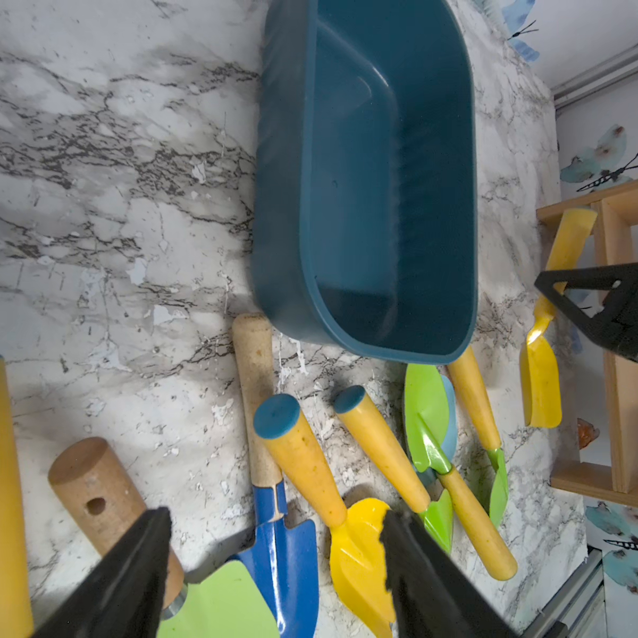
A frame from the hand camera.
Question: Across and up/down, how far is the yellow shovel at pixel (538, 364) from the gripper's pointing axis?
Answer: right: 26.4 centimetres; down: 10.6 centimetres

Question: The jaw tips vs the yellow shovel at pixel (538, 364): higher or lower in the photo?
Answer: lower

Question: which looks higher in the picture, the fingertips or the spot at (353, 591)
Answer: the fingertips

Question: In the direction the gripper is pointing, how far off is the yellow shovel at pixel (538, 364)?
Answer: about 24.1 centimetres

